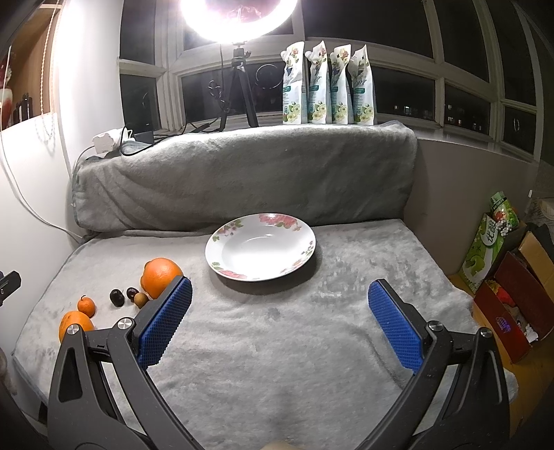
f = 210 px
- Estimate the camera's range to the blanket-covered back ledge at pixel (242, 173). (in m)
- 0.365 metres.
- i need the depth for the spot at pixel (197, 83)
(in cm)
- Looks like 94.1 centimetres.
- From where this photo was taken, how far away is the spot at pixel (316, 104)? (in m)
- 0.479 metres.
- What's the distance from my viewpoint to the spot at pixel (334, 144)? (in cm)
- I'd estimate 34.9 centimetres.
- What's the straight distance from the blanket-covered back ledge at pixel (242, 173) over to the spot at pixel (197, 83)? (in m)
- Roughly 0.958 metres.
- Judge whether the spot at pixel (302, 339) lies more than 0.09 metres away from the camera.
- yes
